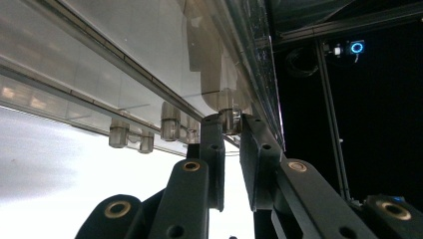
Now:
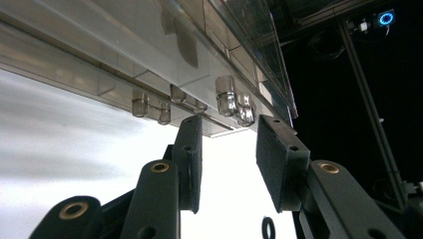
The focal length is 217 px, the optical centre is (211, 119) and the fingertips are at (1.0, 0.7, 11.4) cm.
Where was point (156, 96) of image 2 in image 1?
[139, 125]
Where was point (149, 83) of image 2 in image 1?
[134, 114]
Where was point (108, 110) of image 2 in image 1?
[77, 134]
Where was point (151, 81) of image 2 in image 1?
[137, 113]
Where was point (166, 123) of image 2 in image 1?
[147, 152]
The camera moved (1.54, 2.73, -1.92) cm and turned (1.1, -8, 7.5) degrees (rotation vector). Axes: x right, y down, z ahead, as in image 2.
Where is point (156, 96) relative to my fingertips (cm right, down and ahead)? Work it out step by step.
Same point in image 1: (139, 125)
Lens distortion: small
Without the rotation = (139, 125) rotated by (-1.1, 8, -7.5) degrees = (173, 136)
Disparity in y = 136 - 96 = 40 px
Pixels from centre = 136 - 119 = 17 px
Depth = (focal length * move down - pixels from centre * move ahead) / disparity = (217 * 2.73 - 17 * (-1.92)) / 40 = (592.41 - (-32.64)) / 40 = 625.05 / 40 = 15.6 cm
Right of the camera = (x - centre x) * depth / focal length = (156 - 211) * 15.6 / 217 = -4.0 cm
Down from the camera = (y - centre y) * depth / focal length = (96 - 119) * 15.6 / 217 = -1.7 cm
From the fingertips = (right, down, depth) - fingertips = (-4.0, -1.7, 15.6) - (1.0, 0.7, 11.4) = (-5.0, -2.4, 4.2) cm
Would the fingertips close on that exact spot? no
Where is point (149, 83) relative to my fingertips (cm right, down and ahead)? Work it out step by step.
Same point in image 1: (134, 114)
Lens distortion: small
Without the rotation = (134, 114) rotated by (-1.1, 8, -7.5) degrees = (167, 126)
Disparity in y = 126 - 83 = 43 px
Pixels from centre = 126 - 119 = 7 px
Depth = (focal length * move down - pixels from centre * move ahead) / disparity = (217 * 2.73 - 7 * (-1.92)) / 43 = (592.41 - (-13.44)) / 43 = 605.85 / 43 = 14.1 cm
Right of the camera = (x - centre x) * depth / focal length = (149 - 211) * 14.1 / 217 = -4.0 cm
Down from the camera = (y - centre y) * depth / focal length = (83 - 119) * 14.1 / 217 = -2.3 cm
From the fingertips = (right, down, depth) - fingertips = (-4.0, -2.3, 14.1) - (1.0, 0.7, 11.4) = (-5.0, -3.0, 2.7) cm
Would the fingertips close on that exact spot? no
